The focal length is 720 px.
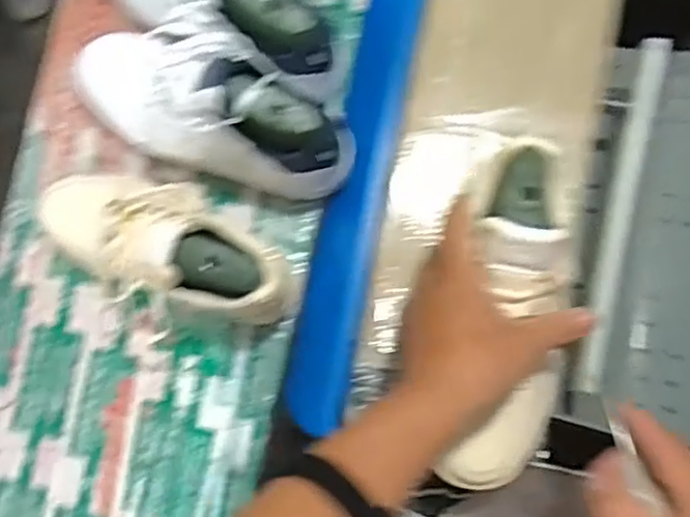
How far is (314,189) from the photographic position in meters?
0.681

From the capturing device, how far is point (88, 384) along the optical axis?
0.692 m

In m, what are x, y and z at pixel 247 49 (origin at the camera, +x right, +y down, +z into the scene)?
(-0.087, -0.182, 0.638)

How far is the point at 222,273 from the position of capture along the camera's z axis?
23.65 inches

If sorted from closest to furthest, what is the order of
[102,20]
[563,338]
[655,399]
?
[563,338] < [655,399] < [102,20]

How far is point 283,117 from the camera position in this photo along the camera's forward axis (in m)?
0.622

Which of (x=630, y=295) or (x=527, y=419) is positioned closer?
(x=527, y=419)

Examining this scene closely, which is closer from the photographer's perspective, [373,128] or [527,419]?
[527,419]

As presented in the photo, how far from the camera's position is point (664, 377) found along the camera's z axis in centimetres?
66.9

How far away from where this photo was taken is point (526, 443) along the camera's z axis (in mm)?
554

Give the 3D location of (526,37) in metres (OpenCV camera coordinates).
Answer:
(0.162, -0.199, 0.696)

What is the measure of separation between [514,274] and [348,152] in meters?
0.237

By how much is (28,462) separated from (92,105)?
14.42 inches

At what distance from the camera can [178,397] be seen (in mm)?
688

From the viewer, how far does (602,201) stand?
2.292 ft

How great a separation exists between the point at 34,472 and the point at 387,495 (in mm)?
445

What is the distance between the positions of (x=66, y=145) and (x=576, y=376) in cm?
54.7

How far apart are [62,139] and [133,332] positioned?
21.5 cm

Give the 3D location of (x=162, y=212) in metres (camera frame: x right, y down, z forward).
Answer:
(-0.160, -0.040, 0.616)

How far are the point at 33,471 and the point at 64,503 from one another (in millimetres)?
45

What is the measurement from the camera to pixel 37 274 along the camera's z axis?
27.93 inches

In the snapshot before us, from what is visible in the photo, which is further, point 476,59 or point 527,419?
point 476,59

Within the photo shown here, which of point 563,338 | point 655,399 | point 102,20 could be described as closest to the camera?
point 563,338
